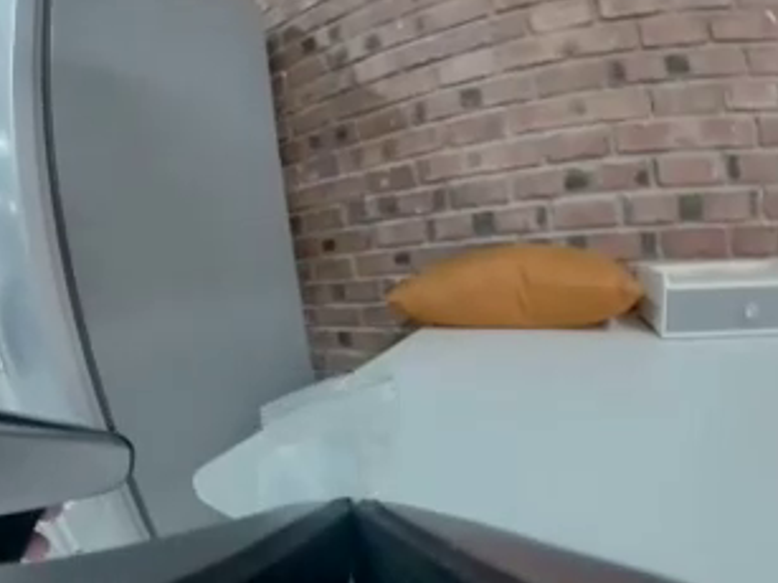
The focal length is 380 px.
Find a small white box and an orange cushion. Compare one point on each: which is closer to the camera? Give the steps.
Small white box: at (690, 297), depth: about 40.6 cm
Orange cushion: at (503, 285), depth: about 54.5 cm
Comparison: 40.6 < 54.5
Answer: small white box
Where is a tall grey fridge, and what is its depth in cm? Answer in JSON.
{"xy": [127, 204], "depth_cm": 51.8}
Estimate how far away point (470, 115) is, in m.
0.66
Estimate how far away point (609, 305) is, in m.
0.46
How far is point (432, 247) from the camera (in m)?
0.76
